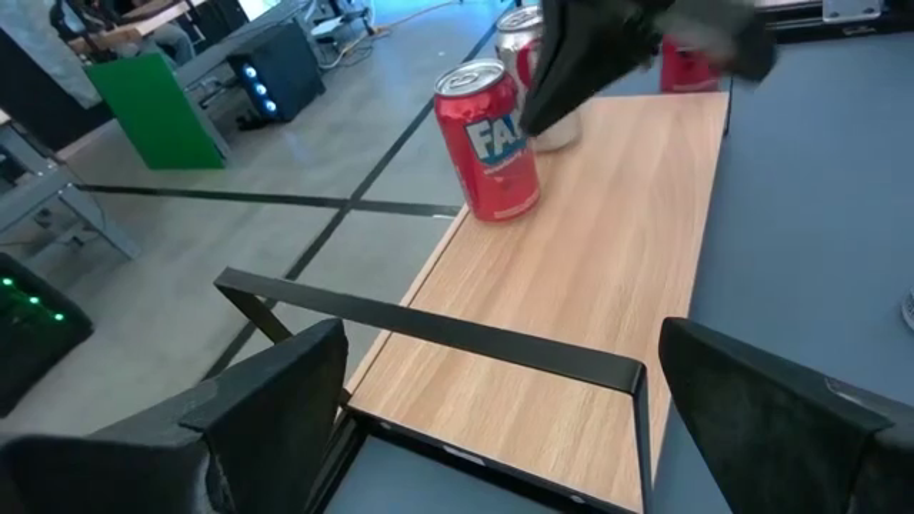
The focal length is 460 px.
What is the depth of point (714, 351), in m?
0.087
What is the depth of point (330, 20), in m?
3.871
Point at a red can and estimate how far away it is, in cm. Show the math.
Position in the image: (487, 140)
Edges: (465, 65), (508, 219)
Apparent span = √((508 − 465)² + (219 − 65)²) = 160 px
Actual span ≈ 13.4 cm
Distance from the camera = focal length × actual span / apparent span = 460 × 13.4 / 160 = 38.5 cm
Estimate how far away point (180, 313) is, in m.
2.091
